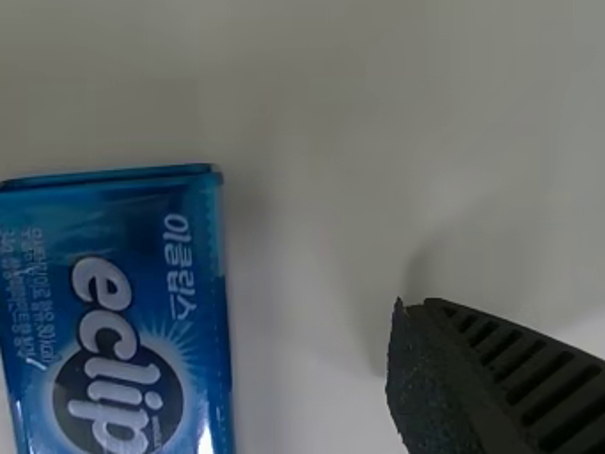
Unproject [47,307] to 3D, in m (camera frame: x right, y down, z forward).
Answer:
(-0.041, 0.013, 0.107)

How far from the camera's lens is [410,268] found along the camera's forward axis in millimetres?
137

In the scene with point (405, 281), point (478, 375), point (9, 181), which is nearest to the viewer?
point (478, 375)

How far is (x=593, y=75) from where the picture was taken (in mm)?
135

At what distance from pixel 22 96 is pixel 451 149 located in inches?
3.08

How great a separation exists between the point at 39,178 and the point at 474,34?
8.1cm

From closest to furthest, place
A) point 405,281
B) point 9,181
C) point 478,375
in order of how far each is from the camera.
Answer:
point 478,375 → point 9,181 → point 405,281

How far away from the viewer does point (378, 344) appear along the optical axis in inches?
5.50

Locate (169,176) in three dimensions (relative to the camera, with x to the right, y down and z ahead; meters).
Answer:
(-0.021, -0.008, 0.111)

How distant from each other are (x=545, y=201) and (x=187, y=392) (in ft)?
0.250

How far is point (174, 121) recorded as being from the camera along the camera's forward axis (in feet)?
0.410

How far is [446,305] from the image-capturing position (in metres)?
0.114

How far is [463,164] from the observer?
0.135 m

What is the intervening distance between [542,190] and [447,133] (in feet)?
0.070

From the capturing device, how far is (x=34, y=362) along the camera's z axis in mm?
108

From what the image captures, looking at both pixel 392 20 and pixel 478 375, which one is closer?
pixel 478 375

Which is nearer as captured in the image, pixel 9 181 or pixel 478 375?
pixel 478 375

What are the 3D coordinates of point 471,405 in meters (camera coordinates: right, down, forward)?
(0.021, 0.022, 0.088)

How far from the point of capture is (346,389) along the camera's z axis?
14.1cm

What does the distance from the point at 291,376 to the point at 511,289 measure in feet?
0.150

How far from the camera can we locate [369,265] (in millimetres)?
136

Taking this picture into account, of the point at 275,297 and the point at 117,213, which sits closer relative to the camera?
the point at 117,213

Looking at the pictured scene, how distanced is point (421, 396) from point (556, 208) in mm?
54
